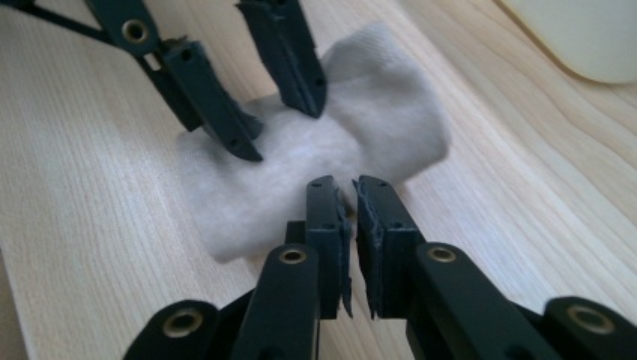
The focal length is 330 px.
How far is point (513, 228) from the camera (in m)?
0.125
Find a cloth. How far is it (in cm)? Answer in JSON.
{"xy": [377, 137], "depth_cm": 9.8}
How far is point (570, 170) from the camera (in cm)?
13.2
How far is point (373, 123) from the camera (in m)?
0.099
